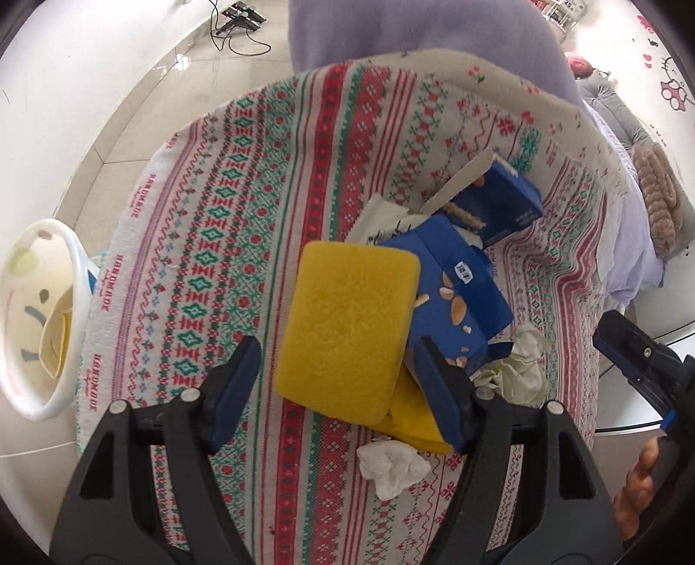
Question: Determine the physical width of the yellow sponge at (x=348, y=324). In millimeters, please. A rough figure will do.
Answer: ~55 mm

